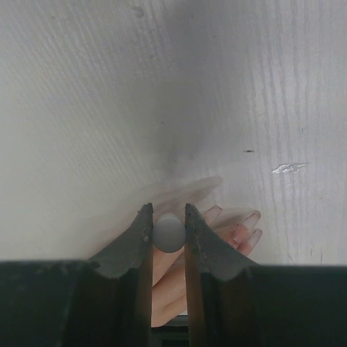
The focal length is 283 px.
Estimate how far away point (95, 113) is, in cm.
14.7
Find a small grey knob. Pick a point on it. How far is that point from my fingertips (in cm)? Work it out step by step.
Where the fingertips would meet: pixel (170, 210), depth ≈ 14.9 cm
Small grey knob: pixel (171, 233), depth ≈ 12.7 cm
Forward = object depth − fingertip depth = 12.7 − 14.9 = -2.2 cm
Right of the fingertips ≈ 0.0 cm
Down from the fingertips ≈ 0.7 cm
Total distance = √(forward² + right² + down²) = √((-2.2)² + 0.0² + 0.7²) = 2.3 cm
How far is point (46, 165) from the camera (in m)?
0.176
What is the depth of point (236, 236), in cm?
17.4
